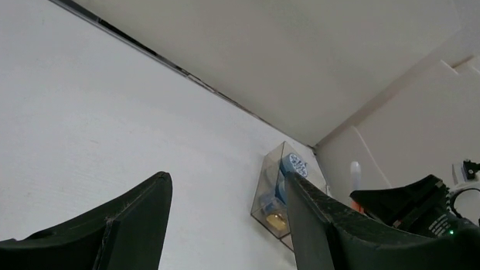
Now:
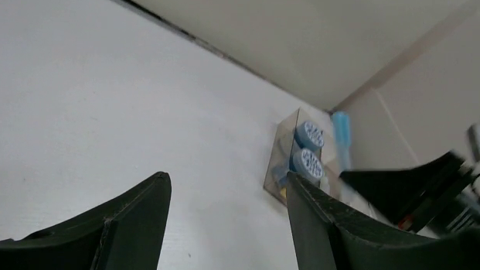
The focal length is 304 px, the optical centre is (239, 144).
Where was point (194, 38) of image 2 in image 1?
[187, 74]
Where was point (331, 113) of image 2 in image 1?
[313, 148]
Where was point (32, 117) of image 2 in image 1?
[38, 137]
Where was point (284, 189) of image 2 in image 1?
[270, 216]
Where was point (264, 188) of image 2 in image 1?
[251, 215]
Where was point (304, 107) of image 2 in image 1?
[288, 141]
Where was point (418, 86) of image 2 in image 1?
[393, 124]
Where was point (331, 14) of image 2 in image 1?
[313, 57]
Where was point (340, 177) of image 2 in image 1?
hidden
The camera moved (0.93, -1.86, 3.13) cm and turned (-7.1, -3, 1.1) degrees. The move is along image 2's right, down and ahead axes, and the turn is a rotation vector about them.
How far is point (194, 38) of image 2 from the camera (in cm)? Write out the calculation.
Same point in image 1: (187, 74)
Lens distortion: small
With the camera's turn undone = (187, 74) rotated by (7.1, 3, -1.1) degrees = (200, 35)
Shift in x = 200 - 194 = 6 px, too small to triangulate
Depth ≈ 68.1 cm
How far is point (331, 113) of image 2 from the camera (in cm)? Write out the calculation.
Same point in image 1: (313, 148)
Lens distortion: small
With the camera's turn undone = (313, 148) rotated by (7.1, 3, -1.1) degrees = (330, 108)
Shift in y = 108 - 113 = -5 px, too small to triangulate
Depth ≈ 103.8 cm
